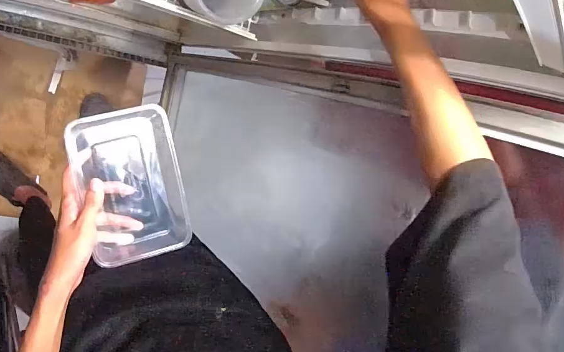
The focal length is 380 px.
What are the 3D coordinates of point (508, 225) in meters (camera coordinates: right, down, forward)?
(0.187, 0.046, 0.272)

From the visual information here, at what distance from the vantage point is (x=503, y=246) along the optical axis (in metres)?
0.26

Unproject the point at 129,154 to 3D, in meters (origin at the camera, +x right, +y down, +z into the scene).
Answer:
(-0.180, -0.024, 0.430)

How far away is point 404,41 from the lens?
0.34 m

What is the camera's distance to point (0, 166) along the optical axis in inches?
35.04

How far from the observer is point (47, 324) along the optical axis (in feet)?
1.05

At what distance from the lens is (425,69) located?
33.0 centimetres

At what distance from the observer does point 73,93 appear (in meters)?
1.00

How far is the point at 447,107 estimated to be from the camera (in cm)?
32.2

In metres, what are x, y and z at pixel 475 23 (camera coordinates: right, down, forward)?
(0.224, -0.155, 0.362)

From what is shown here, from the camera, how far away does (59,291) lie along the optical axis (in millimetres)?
328

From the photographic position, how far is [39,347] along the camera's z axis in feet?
1.02
